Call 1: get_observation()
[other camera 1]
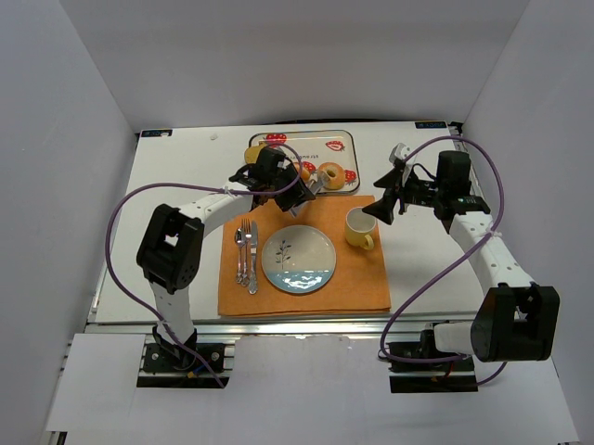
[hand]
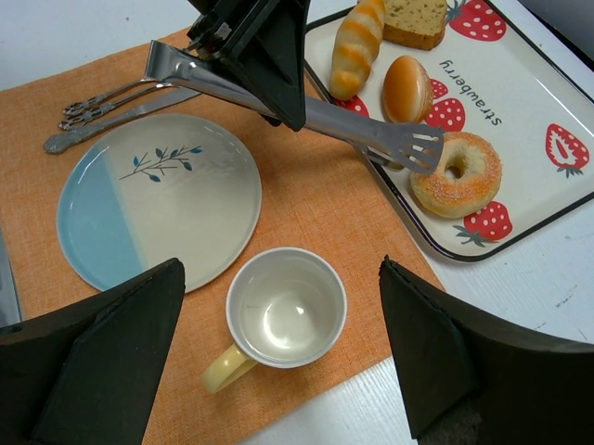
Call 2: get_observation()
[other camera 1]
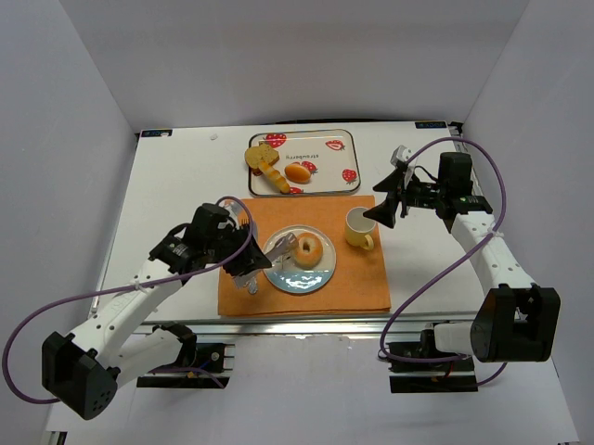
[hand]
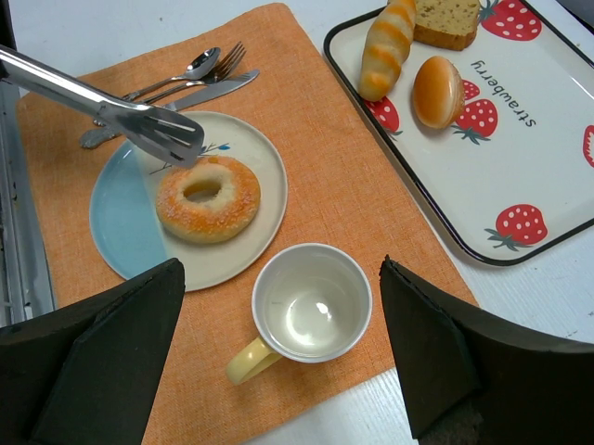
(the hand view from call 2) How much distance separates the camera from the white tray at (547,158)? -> around 38.7 centimeters
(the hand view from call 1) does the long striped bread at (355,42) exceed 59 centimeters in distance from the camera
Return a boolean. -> false
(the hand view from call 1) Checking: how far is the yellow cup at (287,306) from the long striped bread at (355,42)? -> around 29.0 centimeters
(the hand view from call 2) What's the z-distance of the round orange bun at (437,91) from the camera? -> around 38.0 centimeters
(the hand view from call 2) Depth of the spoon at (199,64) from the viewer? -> around 44.1 centimeters
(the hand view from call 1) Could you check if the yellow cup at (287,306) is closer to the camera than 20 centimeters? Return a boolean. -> false
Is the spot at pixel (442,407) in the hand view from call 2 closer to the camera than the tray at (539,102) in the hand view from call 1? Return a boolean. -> true
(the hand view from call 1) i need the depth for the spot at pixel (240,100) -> around 27.5 centimeters
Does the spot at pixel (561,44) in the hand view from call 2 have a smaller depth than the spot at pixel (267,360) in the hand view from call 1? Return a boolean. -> false
